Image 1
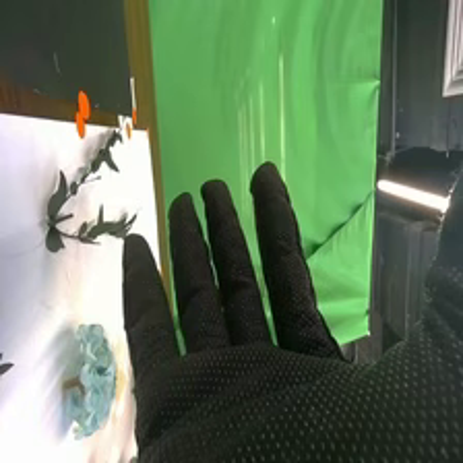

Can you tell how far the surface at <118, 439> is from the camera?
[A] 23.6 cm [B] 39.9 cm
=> A
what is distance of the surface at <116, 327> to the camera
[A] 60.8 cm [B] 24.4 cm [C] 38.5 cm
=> B
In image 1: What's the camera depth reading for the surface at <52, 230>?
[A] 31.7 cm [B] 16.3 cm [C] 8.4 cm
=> B
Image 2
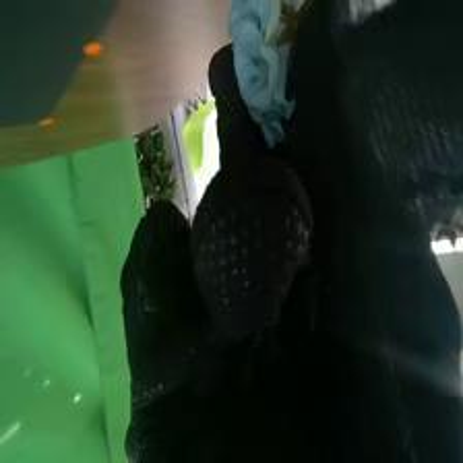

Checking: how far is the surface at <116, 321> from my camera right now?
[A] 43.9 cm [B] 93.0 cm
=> B
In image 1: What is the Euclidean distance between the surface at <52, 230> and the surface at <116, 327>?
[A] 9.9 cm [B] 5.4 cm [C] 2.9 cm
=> A
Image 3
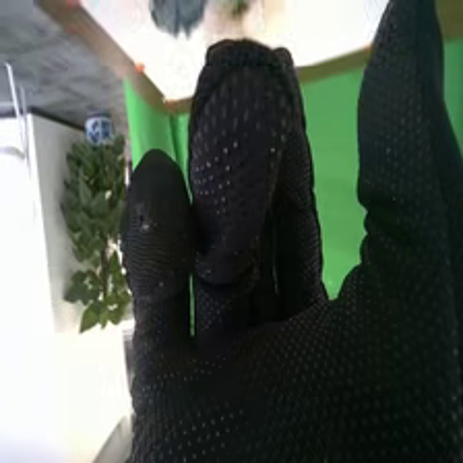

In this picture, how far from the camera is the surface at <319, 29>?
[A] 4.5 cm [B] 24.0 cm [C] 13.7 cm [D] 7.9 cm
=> B
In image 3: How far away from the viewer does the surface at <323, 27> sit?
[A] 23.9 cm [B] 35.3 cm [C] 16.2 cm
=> A
